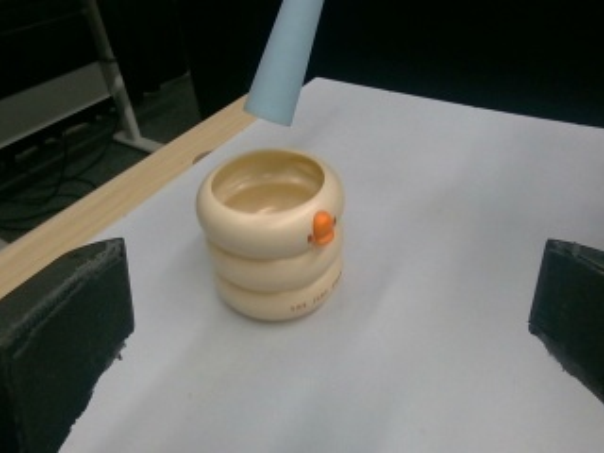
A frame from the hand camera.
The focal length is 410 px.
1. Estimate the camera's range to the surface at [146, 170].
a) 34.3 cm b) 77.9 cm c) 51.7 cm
c
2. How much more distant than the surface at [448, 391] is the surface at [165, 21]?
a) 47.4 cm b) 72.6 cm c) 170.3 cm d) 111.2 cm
c
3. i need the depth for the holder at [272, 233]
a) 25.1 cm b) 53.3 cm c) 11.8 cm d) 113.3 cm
a
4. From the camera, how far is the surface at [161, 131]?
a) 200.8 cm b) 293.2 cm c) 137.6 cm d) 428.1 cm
a
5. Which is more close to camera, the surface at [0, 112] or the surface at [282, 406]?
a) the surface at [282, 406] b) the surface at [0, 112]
a
